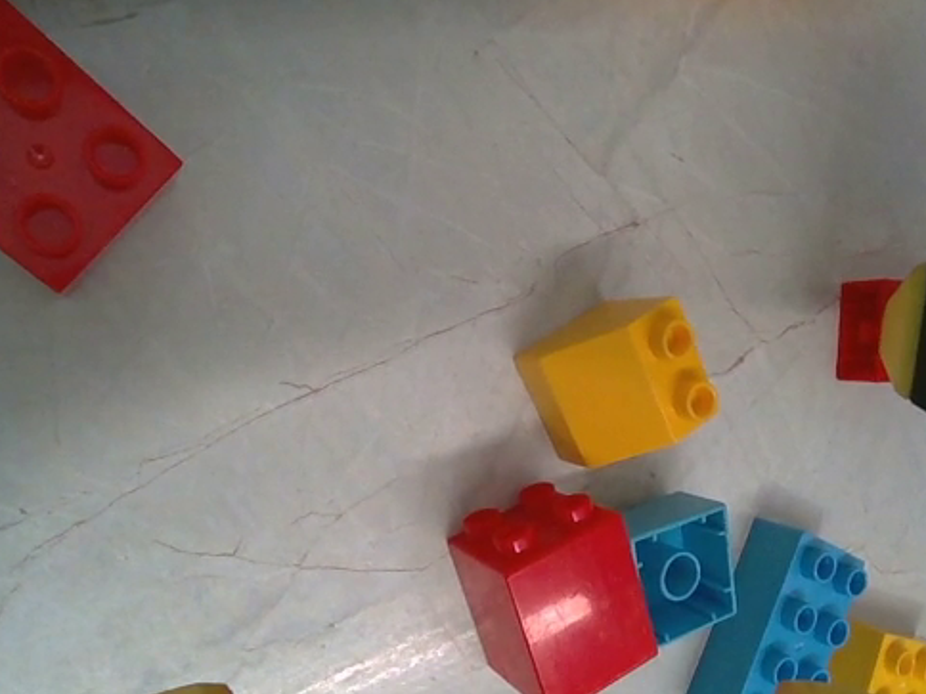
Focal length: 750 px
From the camera's view, does putting your hand on the left side of the long blue brick at pixel x=779, y=626 and pushing move the long blue brick at pixel x=779, y=626 toward the yellow cube at pixel x=620, y=381? no
In this photo, which edge of the long blue brick at pixel x=779, y=626 faces toward the red cube at pixel x=555, y=595: left or right? left
